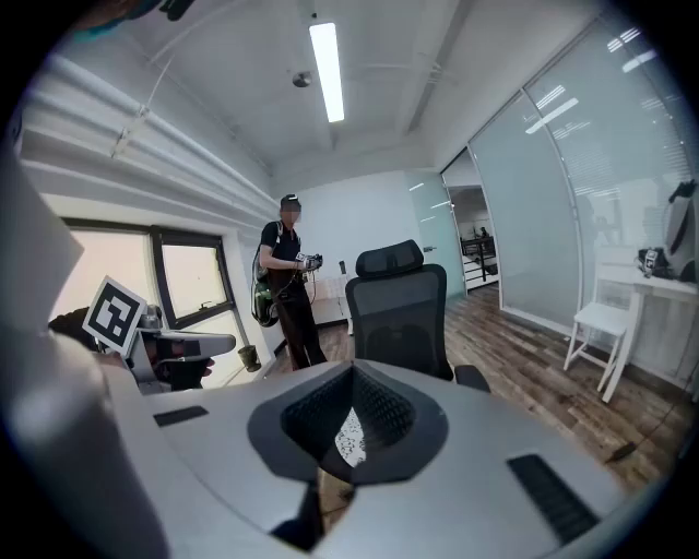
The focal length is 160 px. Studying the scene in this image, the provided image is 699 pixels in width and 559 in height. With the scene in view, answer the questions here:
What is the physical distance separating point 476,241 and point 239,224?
3.926 m

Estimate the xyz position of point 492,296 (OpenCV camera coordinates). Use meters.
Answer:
(2.281, 0.278, 2.200)

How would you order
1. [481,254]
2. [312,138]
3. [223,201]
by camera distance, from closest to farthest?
[223,201] < [312,138] < [481,254]

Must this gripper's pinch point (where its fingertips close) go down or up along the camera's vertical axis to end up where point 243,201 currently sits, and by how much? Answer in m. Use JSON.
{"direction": "up", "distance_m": 0.947}

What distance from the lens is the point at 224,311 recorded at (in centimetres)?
162.7

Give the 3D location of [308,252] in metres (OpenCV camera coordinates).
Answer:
(-0.708, -0.438, 2.644)

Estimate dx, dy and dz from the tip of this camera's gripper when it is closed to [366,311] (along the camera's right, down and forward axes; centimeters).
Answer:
(8.3, 11.2, 72.1)

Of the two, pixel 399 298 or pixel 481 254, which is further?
pixel 481 254

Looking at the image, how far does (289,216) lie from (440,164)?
2.791m

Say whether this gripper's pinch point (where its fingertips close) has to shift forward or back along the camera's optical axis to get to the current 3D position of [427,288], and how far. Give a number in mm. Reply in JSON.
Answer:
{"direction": "forward", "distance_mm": 618}

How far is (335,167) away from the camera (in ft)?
8.341

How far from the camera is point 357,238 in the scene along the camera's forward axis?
2.607 m

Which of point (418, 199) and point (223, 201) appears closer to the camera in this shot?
point (223, 201)

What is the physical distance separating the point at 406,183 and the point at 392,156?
1.967 ft

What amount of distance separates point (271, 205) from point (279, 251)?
4.138 feet

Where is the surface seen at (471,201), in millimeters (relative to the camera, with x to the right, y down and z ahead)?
(2180, -1422, 2456)

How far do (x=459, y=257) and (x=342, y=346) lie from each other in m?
2.460

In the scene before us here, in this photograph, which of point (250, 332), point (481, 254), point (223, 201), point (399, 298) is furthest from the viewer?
point (481, 254)

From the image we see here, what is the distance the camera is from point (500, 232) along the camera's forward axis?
159.9 centimetres

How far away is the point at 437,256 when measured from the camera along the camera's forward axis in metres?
2.614

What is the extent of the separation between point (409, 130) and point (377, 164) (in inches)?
42.07

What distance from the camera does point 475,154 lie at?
156.7 centimetres

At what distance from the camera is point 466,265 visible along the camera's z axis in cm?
299.2

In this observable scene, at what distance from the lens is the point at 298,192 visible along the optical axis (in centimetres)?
257.4

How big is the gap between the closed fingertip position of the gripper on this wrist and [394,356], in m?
0.724

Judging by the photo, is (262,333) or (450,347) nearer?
(450,347)

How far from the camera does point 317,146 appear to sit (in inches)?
95.66
